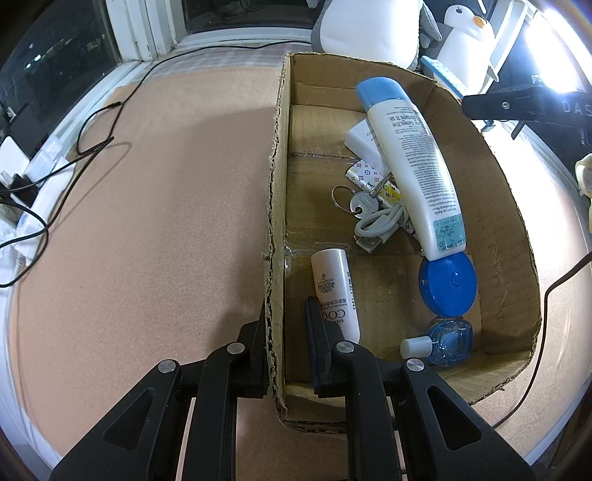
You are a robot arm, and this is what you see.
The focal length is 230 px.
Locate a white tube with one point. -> (335, 292)
